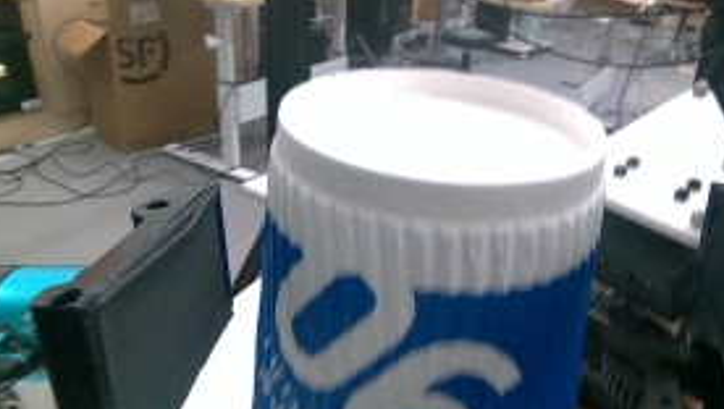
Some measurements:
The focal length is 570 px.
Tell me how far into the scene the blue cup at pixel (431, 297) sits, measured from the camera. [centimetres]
8.2 centimetres
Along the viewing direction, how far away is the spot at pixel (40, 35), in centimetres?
249.9 centimetres
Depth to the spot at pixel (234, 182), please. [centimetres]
233.8 centimetres
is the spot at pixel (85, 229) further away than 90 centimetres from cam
Yes
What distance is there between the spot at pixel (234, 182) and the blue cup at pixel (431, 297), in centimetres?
231.6 centimetres
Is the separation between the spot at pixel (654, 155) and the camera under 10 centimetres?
No
